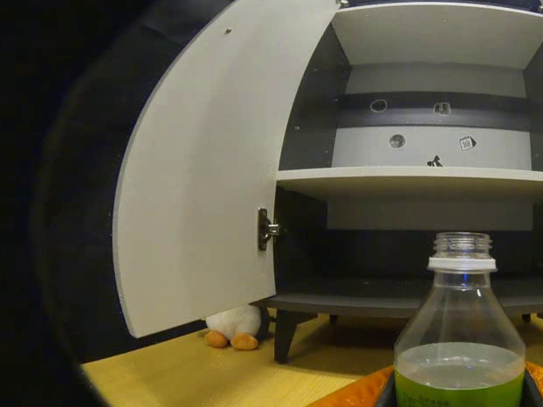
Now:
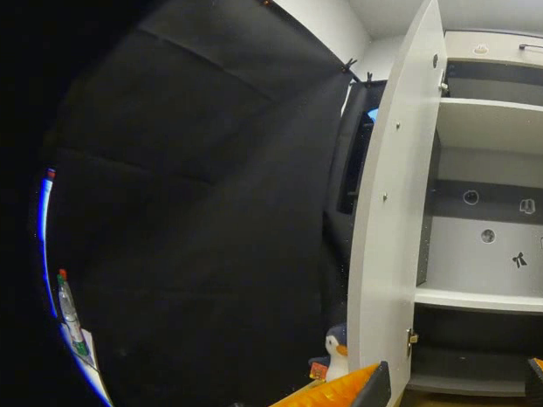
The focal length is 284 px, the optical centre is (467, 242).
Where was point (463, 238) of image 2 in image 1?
[369, 145]
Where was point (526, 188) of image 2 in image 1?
[444, 93]
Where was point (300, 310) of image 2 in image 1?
hidden
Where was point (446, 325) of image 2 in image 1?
[355, 249]
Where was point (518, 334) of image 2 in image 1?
hidden
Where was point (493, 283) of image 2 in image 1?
hidden
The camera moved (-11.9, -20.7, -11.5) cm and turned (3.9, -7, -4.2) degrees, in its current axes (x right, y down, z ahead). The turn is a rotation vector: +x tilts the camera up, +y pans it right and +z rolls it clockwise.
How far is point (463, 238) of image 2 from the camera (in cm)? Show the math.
Match in image 1: (369, 145)
Lens distortion: too large to triangulate
Depth by eye ≈ 74.0 cm
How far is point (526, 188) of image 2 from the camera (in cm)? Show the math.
Match in image 1: (444, 93)
Lens distortion: too large to triangulate
Depth by eye ≈ 74.1 cm
